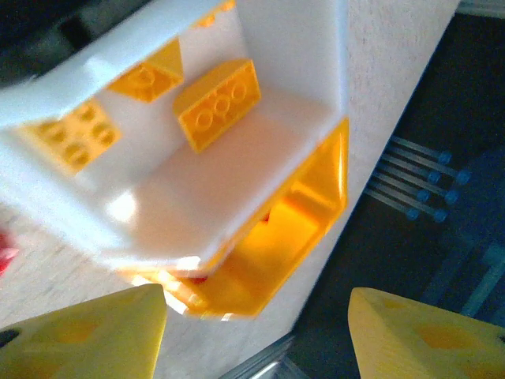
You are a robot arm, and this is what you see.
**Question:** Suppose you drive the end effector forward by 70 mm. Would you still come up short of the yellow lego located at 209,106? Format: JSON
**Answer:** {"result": true}

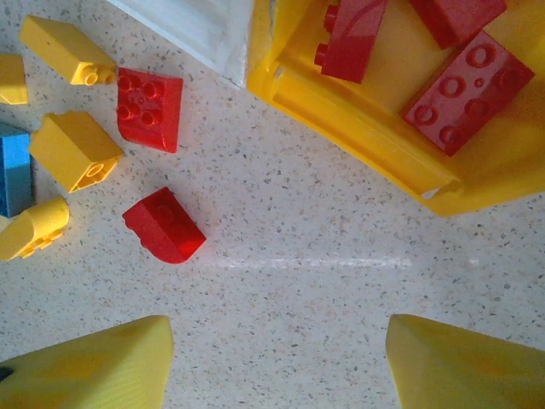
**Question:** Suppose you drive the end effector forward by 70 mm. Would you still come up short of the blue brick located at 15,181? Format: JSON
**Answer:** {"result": true}

